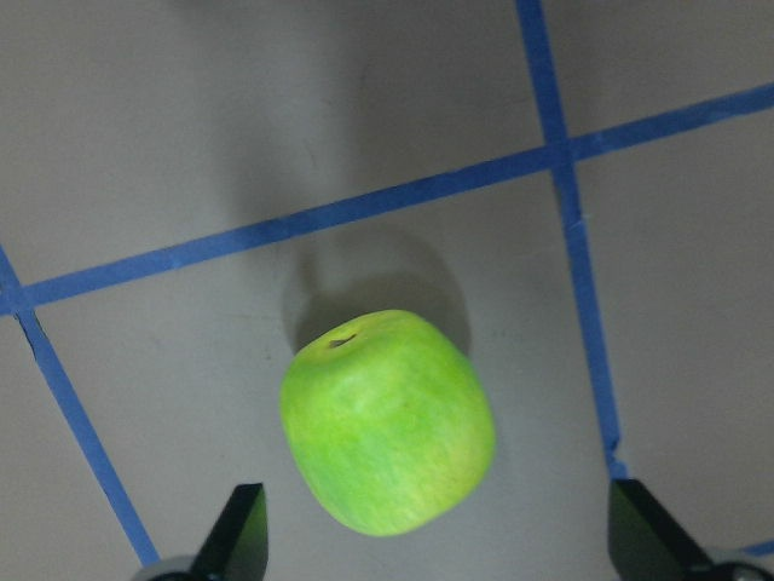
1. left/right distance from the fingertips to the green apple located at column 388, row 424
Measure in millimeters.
13 millimeters left
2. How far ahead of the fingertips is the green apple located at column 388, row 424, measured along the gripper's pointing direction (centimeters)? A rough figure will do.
3 centimeters
